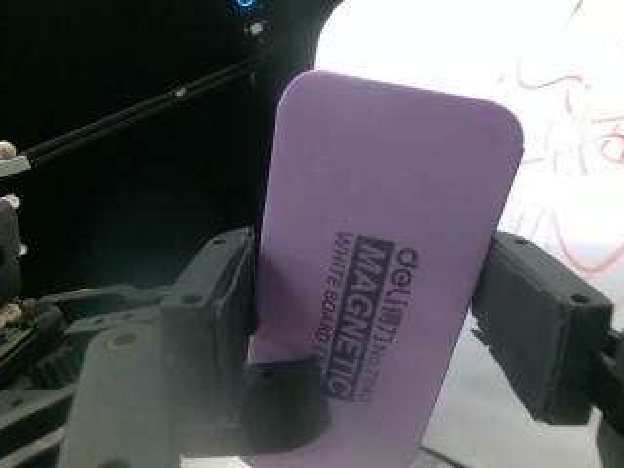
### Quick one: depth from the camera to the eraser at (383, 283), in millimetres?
88

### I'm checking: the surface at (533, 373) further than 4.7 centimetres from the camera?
yes

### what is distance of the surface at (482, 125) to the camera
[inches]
3.1

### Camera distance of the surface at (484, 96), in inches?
8.3

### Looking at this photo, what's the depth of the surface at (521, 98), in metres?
0.195

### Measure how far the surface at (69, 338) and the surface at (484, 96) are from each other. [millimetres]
210

